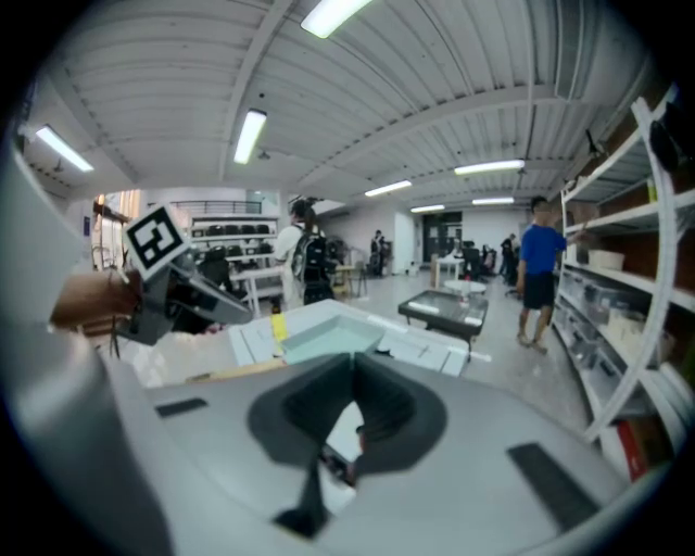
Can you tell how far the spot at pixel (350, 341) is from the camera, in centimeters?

38.9cm

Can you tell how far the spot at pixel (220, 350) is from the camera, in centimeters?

159.2cm

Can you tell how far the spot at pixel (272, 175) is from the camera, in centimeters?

334.3cm

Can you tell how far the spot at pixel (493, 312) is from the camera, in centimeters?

230.2cm

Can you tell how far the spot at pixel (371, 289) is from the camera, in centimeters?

411.1cm

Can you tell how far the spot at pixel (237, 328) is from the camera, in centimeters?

63.5cm

